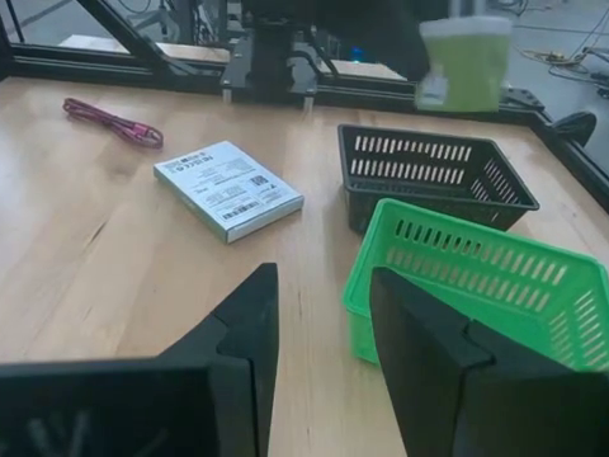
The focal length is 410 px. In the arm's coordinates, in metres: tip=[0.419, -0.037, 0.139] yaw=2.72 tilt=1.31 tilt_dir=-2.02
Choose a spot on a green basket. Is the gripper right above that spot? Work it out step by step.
Green basket: at (525, 286)
Going straight down, the gripper lands: below the picture
Error right in the picture ≈ 0.168 m
Error up in the picture ≈ 0.136 m
Picture right, in the arm's axes = (cos(yaw), sin(yaw)) = (cos(2.72), sin(2.72)) = (-0.912, 0.409)
Picture up, in the arm's axes = (-sin(yaw), cos(yaw)) = (-0.409, -0.912)
Move = error right × picture right + error up × picture up = 0.168 × (-0.912, 0.409) + 0.136 × (-0.409, -0.912) = (-0.209, -0.055) m
New position = tip + move = (0.419, -0.037) + (-0.209, -0.055) = (0.210, -0.092) m
Length of the move = √((-0.209)² + (-0.055)²) = 0.216 m
Lined up (within 0.02 m)? 0.216 ≥ 0.02, so no
